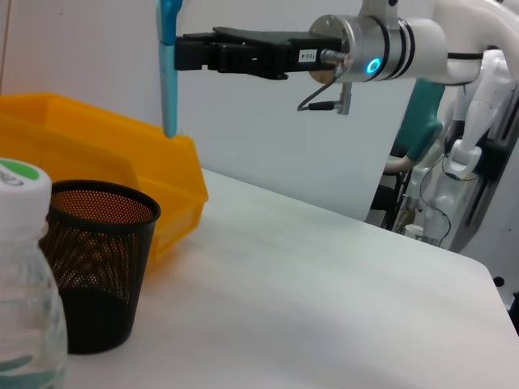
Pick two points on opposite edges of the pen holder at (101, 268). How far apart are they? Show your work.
Actual size ≈ 13.0 cm
Edges: (73, 353), (110, 183)
Apparent size = sqrt((110 - 73)^2 + (353 - 183)^2) = 174 px
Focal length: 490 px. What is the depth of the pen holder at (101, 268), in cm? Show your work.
Distance from the camera = focal length * actual size / apparent size = 490 * 13.0 / 174 = 36.6 cm
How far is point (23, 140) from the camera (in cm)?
44.5
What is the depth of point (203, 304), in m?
0.457
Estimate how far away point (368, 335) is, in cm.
48.1
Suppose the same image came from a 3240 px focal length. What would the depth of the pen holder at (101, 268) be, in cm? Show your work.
Distance from the camera = focal length * actual size / apparent size = 3240 * 13.0 / 174 = 242.1 cm
